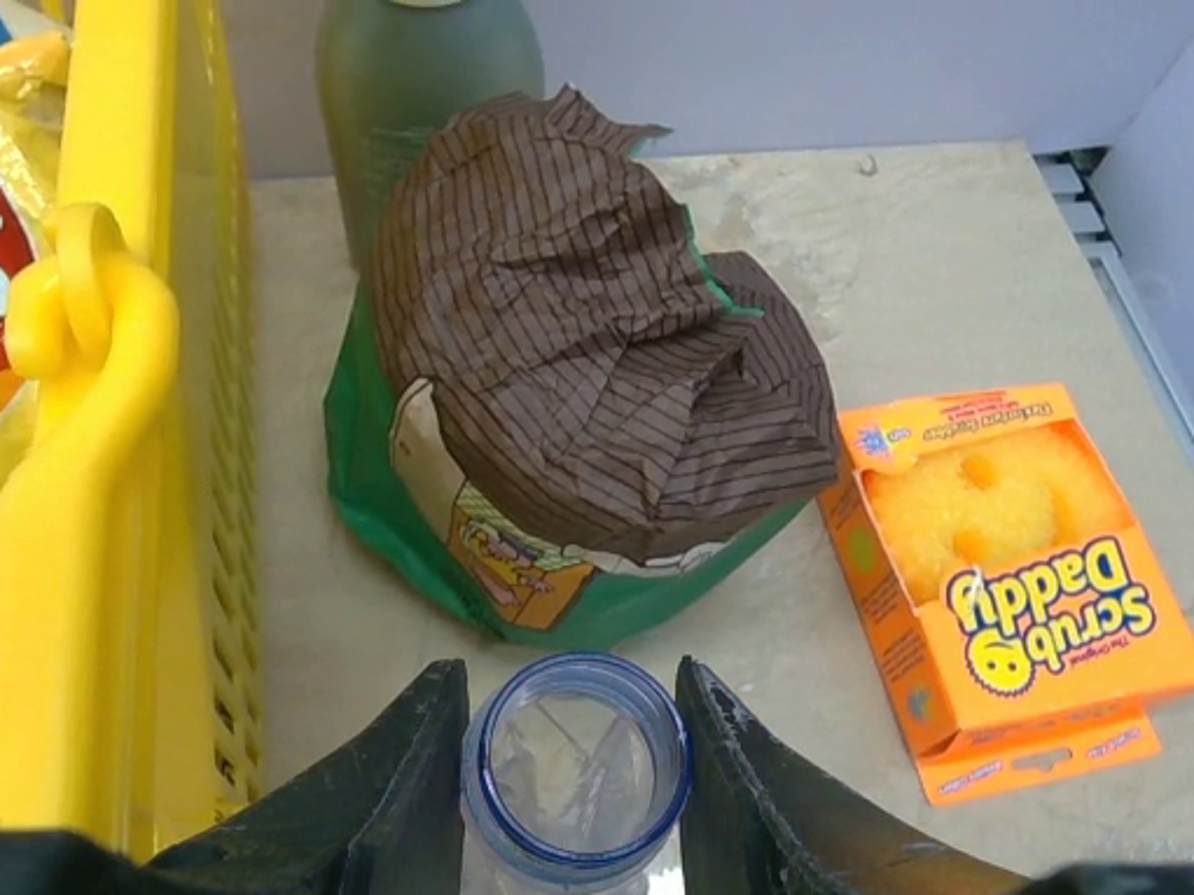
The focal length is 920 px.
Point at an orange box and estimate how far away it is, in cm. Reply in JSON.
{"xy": [1026, 671], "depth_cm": 32.5}
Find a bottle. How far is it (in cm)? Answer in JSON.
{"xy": [405, 64], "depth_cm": 31.1}
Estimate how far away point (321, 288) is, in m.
0.420
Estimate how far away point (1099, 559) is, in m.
0.347
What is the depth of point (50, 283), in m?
0.113
